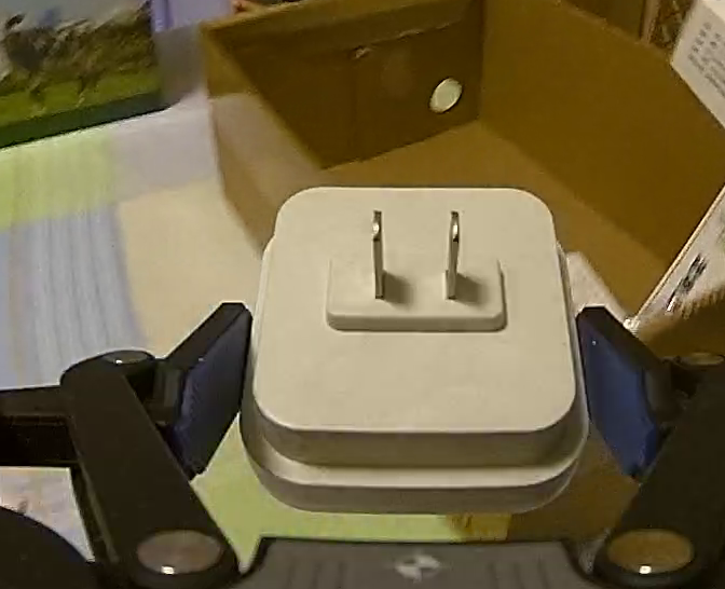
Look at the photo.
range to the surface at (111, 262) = 0.503 m
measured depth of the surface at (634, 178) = 0.475 m
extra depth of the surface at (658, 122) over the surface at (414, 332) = 0.298 m
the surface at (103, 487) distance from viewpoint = 0.077 m
